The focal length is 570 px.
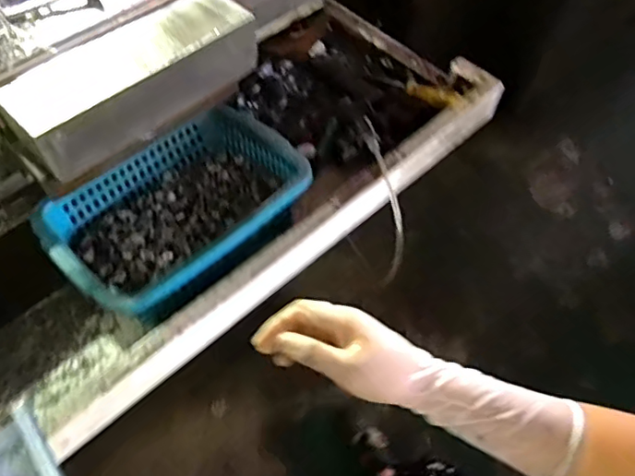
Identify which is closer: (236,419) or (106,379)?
(106,379)

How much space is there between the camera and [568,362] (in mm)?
1668

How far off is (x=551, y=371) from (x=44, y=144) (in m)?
1.535

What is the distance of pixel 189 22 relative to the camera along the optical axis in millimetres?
656

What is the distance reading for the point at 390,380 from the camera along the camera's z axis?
0.394 meters

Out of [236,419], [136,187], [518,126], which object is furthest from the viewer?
[518,126]

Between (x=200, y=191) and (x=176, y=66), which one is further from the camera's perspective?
(x=200, y=191)

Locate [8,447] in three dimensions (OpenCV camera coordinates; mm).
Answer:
(-313, 213, 578)

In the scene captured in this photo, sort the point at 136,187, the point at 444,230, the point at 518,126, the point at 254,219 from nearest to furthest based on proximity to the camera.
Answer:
1. the point at 254,219
2. the point at 136,187
3. the point at 444,230
4. the point at 518,126

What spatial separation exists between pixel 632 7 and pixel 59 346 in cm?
180.8

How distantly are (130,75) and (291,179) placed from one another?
281 millimetres

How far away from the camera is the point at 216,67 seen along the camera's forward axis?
0.690m

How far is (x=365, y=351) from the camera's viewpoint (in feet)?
1.299

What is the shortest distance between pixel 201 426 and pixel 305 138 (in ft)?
2.506

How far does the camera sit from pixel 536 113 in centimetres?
231.5

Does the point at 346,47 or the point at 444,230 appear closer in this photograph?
the point at 346,47

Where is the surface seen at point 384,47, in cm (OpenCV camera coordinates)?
(12.7, -36.1, 108.2)

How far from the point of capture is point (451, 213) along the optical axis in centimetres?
179.3

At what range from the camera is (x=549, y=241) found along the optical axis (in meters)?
1.795

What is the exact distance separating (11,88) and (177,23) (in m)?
0.193

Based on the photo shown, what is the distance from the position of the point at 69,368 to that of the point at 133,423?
628 mm

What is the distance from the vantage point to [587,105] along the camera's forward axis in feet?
7.362

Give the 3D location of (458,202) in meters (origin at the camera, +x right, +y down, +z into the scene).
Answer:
(0.445, -0.112, 1.805)
